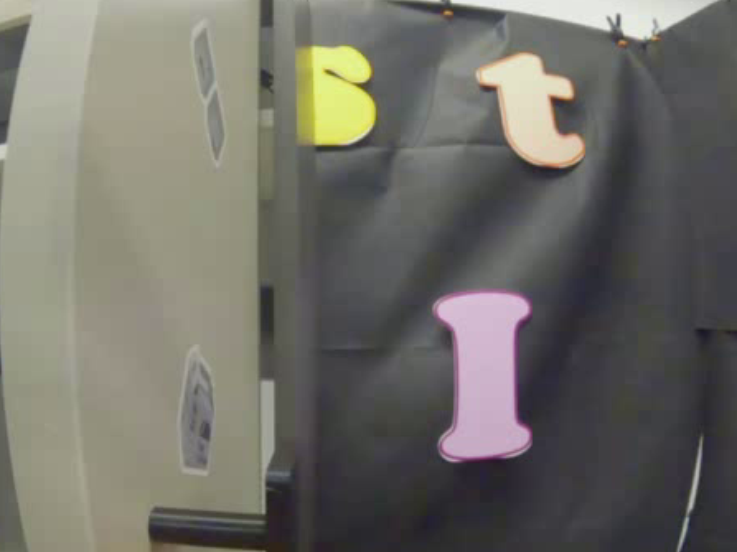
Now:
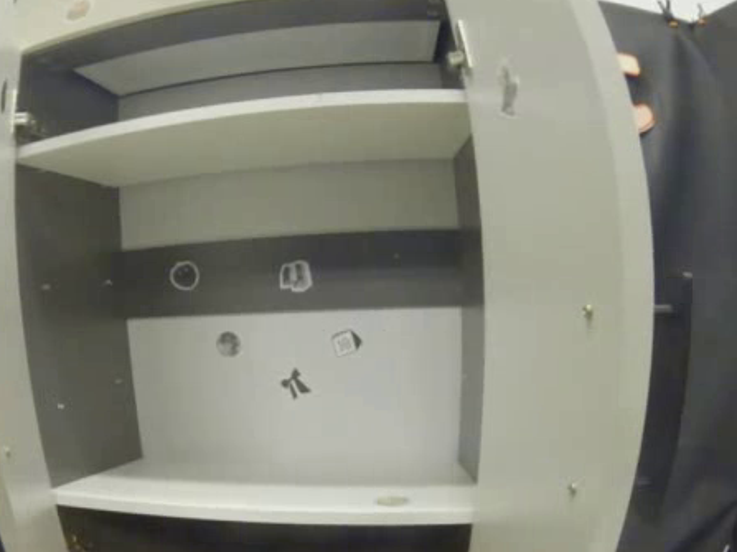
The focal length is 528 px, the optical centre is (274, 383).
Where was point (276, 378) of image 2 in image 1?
hidden
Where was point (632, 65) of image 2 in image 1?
[564, 87]
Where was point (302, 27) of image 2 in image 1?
hidden
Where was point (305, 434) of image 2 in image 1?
hidden
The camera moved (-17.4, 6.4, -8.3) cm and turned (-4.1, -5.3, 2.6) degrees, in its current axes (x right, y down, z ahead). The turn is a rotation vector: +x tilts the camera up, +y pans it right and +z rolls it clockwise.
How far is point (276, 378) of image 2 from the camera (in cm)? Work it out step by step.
In image 1: hidden, so can't triangulate
Estimated depth ≈ 76.2 cm
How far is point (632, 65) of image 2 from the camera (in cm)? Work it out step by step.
In image 1: (564, 87)
Lens distortion: too large to triangulate
Estimated depth ≈ 70.3 cm
